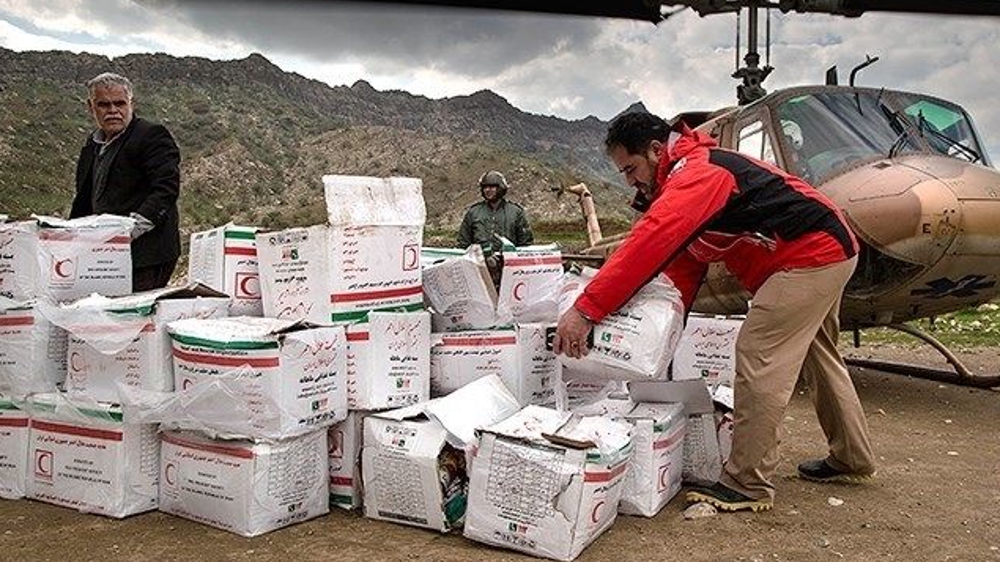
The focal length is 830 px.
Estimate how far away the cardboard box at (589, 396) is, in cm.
397.8
